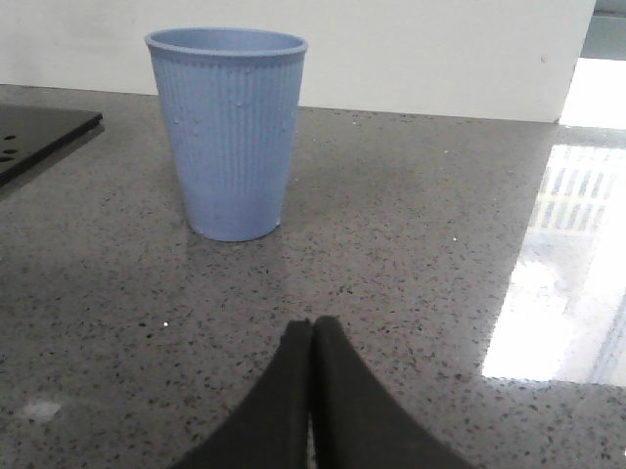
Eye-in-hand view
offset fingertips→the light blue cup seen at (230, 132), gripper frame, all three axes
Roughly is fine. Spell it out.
Left four centimetres, up three centimetres, forward fourteen centimetres
